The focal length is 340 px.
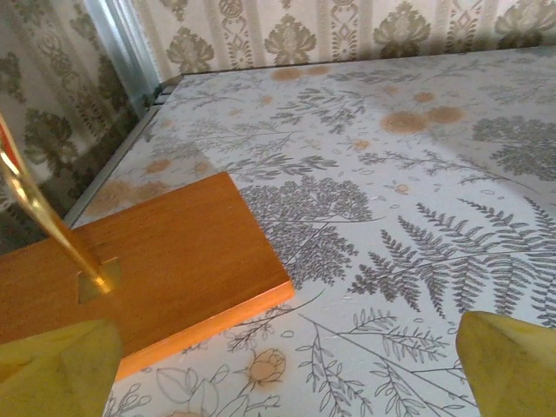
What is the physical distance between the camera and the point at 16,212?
31.8 centimetres

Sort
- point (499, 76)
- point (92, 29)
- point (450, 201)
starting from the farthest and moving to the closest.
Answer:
point (92, 29) → point (499, 76) → point (450, 201)

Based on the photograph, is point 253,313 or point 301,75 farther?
point 301,75

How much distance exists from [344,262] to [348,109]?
0.639 feet

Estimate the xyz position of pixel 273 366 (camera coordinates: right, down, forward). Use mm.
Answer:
(-4, 82, 177)

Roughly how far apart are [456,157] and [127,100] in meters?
0.43

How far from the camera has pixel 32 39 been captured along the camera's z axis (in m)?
0.34

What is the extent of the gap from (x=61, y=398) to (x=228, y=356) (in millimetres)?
120

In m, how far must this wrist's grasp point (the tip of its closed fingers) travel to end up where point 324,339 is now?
0.10

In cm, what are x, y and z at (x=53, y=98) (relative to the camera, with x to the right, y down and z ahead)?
(-24.4, -11.8, 35.9)

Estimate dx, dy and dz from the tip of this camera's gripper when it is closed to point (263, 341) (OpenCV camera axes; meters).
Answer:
(-0.011, 0.039, 0.093)

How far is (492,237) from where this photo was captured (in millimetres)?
215

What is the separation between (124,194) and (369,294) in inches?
8.88

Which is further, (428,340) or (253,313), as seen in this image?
(253,313)

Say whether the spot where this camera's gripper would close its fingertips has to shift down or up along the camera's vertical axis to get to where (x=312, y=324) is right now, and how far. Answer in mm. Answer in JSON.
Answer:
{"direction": "down", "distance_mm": 31}

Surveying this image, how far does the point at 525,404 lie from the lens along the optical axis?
2.73 inches

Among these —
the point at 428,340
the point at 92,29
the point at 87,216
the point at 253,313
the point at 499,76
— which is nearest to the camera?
the point at 428,340

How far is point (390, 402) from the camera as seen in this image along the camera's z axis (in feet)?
0.52

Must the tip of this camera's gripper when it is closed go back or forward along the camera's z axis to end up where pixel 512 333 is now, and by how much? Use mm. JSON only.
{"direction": "back", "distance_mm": 18}

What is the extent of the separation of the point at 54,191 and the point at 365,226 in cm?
32.6

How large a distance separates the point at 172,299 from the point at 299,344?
7.6 cm

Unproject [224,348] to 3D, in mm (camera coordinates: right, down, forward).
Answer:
(-31, 77, 187)

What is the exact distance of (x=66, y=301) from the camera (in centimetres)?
20.3

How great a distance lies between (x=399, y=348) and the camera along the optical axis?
174 millimetres

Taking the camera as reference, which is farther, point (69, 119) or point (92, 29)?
point (92, 29)

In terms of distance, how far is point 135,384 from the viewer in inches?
7.05

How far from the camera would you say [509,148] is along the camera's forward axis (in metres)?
0.28
